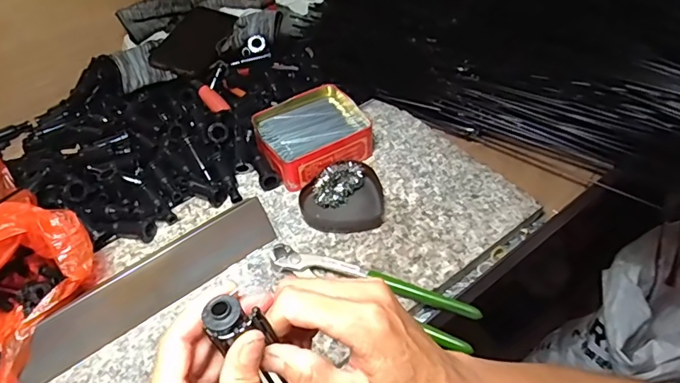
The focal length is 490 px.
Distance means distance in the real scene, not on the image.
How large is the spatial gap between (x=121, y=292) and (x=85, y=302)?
33mm

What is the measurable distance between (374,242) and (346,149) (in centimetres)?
12.2

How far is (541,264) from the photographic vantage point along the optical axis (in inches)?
42.04

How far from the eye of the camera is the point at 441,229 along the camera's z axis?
525mm

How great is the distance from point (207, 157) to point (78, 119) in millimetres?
231

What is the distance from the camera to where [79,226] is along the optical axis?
0.461 m

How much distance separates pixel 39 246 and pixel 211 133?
224mm

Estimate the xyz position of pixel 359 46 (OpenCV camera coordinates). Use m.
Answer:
(0.029, -0.218, 0.729)

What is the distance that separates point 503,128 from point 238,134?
1.079ft

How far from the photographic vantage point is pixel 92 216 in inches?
20.71

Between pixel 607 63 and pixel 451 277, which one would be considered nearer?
pixel 451 277

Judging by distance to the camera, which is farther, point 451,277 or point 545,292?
point 545,292

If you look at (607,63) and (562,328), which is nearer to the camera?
(607,63)

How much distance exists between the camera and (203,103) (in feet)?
2.087

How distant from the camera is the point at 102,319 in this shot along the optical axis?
1.462ft

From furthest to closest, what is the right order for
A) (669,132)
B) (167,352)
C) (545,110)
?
1. (545,110)
2. (669,132)
3. (167,352)

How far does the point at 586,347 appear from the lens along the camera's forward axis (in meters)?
0.937

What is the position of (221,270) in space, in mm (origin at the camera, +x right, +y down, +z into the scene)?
(-124, 81, 501)

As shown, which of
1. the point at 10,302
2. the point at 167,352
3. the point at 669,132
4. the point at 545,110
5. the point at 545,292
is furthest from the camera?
the point at 545,292

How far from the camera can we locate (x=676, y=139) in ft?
1.820

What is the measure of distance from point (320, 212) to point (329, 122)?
0.130 m

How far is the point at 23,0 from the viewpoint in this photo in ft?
1.962

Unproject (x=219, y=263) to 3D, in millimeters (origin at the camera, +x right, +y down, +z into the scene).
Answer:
(-125, 74, 501)
